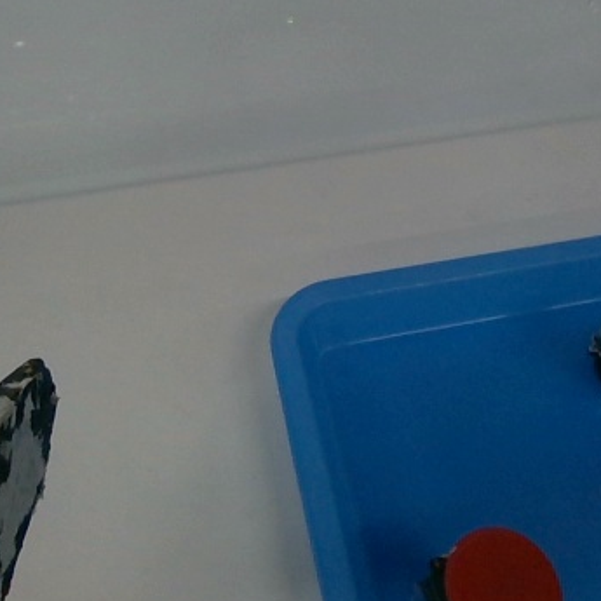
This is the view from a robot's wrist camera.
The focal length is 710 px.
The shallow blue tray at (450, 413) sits 0.27 m from the gripper's fingertips.
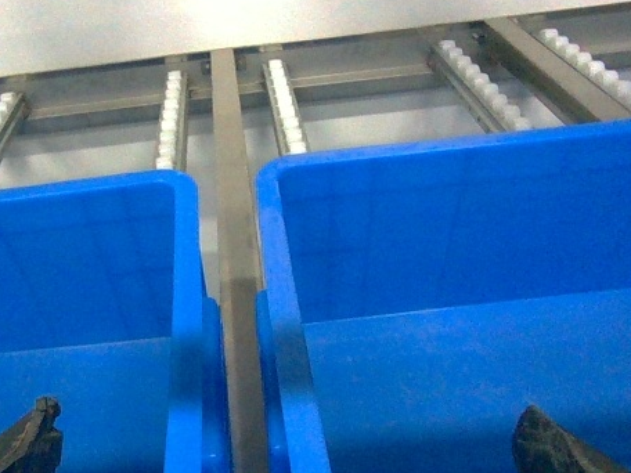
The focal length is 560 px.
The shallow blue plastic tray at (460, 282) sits 0.40 m from the gripper's fingertips.
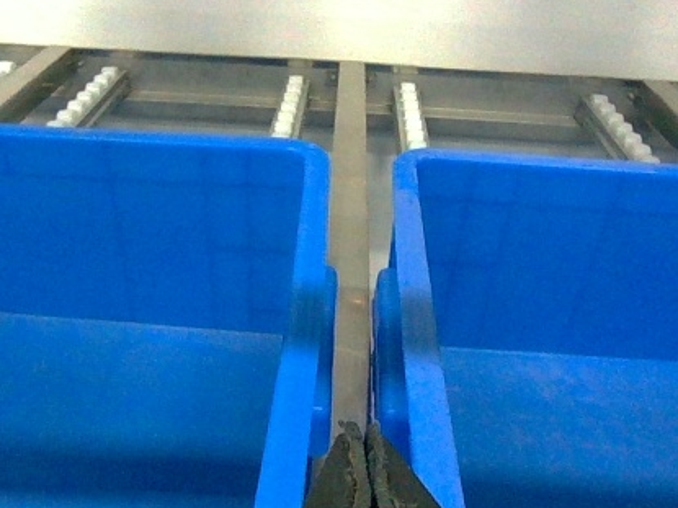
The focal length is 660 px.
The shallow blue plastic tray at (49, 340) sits 0.44 m from the gripper's fingertips.
